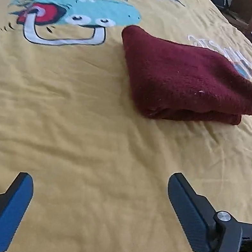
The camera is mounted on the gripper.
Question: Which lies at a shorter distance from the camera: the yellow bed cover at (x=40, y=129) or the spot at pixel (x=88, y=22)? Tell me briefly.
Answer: The nearer one is the yellow bed cover at (x=40, y=129).

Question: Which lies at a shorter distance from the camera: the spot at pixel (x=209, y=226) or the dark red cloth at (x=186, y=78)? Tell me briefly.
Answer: The nearer one is the spot at pixel (x=209, y=226).

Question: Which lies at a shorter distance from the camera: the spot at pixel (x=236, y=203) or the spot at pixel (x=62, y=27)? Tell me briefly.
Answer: The nearer one is the spot at pixel (x=236, y=203).

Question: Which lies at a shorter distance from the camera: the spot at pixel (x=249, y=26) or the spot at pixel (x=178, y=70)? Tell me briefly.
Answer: The nearer one is the spot at pixel (x=178, y=70).

